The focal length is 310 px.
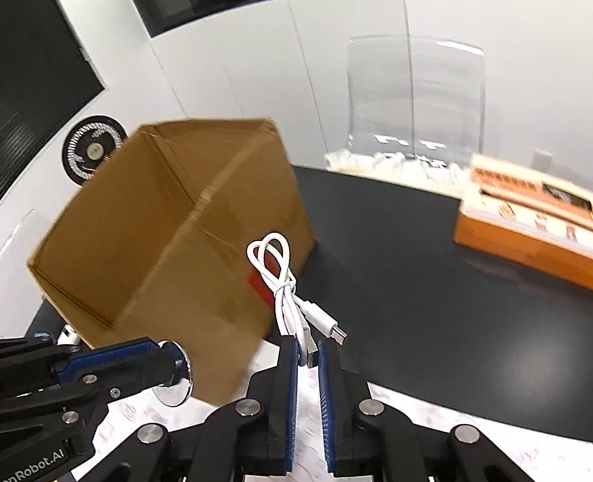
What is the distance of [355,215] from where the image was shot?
0.50 metres

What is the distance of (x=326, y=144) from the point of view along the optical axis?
4.810ft

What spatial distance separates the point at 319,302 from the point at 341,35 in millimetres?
1025

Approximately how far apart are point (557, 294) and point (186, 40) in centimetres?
165.6

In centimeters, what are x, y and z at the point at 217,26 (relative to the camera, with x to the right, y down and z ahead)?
(-35.1, -95.7, 111.9)

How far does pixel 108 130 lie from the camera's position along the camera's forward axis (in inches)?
32.30

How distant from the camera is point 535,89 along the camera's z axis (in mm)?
753

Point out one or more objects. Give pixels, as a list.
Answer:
- bundled white USB cable [284,290]

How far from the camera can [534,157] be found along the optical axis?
3.121ft

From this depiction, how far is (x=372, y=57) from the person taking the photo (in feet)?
2.93

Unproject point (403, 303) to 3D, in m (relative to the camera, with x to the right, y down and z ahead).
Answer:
(0.142, 0.081, 0.392)

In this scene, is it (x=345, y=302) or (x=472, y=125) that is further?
(x=472, y=125)

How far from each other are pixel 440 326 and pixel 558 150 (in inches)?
42.32

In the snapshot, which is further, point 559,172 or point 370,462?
point 559,172

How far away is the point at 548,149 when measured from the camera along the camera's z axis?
885mm

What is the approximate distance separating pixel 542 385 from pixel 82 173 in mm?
1186

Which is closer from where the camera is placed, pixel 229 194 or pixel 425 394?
pixel 229 194

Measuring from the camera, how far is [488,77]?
832mm
